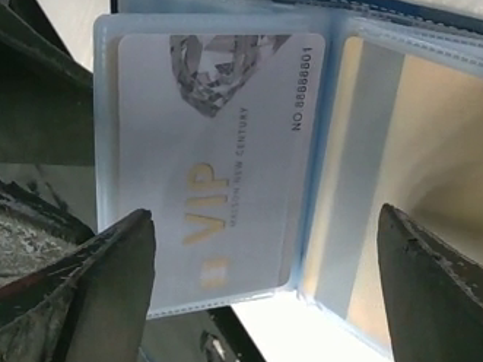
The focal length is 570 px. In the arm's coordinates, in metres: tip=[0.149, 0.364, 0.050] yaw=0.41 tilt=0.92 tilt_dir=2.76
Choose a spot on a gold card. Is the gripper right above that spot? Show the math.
Gold card: at (431, 139)
Going straight down, the gripper lands at: (335, 192)
Error right in the picture ~ 0.031 m
Error up in the picture ~ 0.023 m
Picture right, in the arm's axes = (cos(yaw), sin(yaw)) = (cos(0.41), sin(0.41)) = (0.917, 0.399)
Picture up, in the arm's axes = (-sin(yaw), cos(yaw)) = (-0.399, 0.917)
Move = error right * picture right + error up * picture up = 0.031 * (0.917, 0.399) + 0.023 * (-0.399, 0.917) = (0.019, 0.033) m
Goal = tip + move = (0.149, 0.364) + (0.019, 0.033) = (0.168, 0.397) m
Distance to move = sqrt(0.019**2 + 0.033**2) = 0.038 m
Lined up (within 0.02 m)? 0.038 >= 0.02, so no
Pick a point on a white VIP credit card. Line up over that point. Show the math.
White VIP credit card: at (216, 108)
Going straight down, the gripper lands at: (335, 192)
Error right in the picture ~ -0.018 m
Error up in the picture ~ 0.027 m
Picture right, in the arm's axes = (cos(yaw), sin(yaw)) = (cos(0.41), sin(0.41)) = (0.917, 0.399)
Picture up, in the arm's axes = (-sin(yaw), cos(yaw)) = (-0.399, 0.917)
Move = error right * picture right + error up * picture up = -0.018 * (0.917, 0.399) + 0.027 * (-0.399, 0.917) = (-0.027, 0.018) m
Goal = tip + move = (0.149, 0.364) + (-0.027, 0.018) = (0.122, 0.382) m
Distance to move = sqrt((-0.027)**2 + 0.018**2) = 0.032 m
Already lined up (within 0.02 m)? 0.032 >= 0.02, so no
